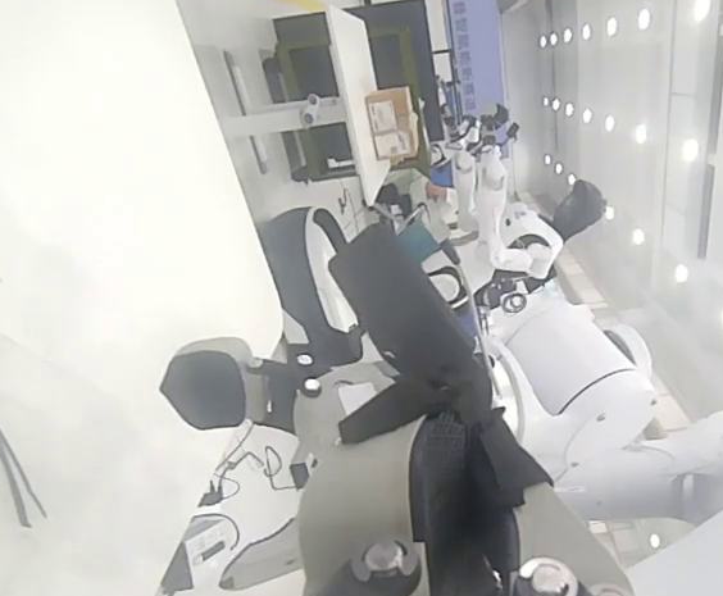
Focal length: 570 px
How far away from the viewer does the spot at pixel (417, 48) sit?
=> About 340.2 cm.
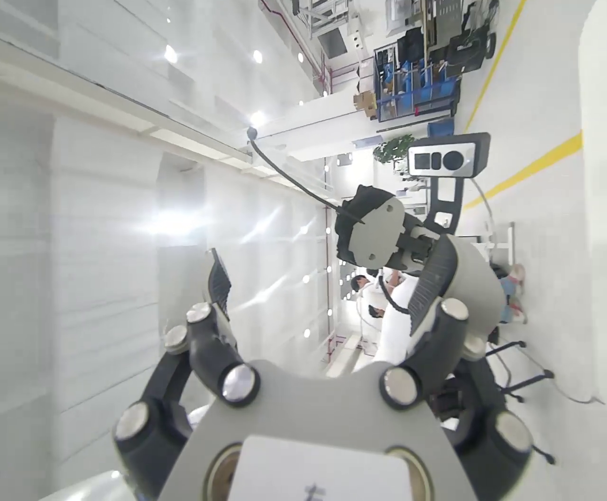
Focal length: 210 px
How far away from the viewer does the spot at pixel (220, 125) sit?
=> About 468.2 cm.
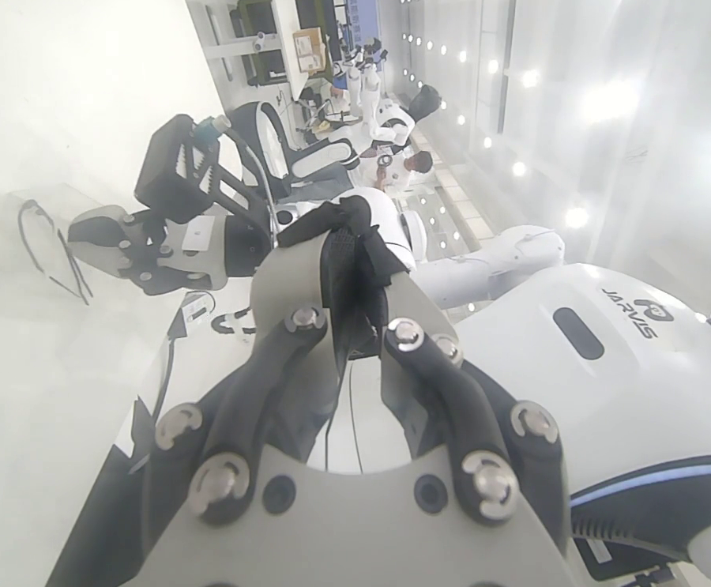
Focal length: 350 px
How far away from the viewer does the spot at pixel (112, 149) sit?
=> About 38.1 cm.
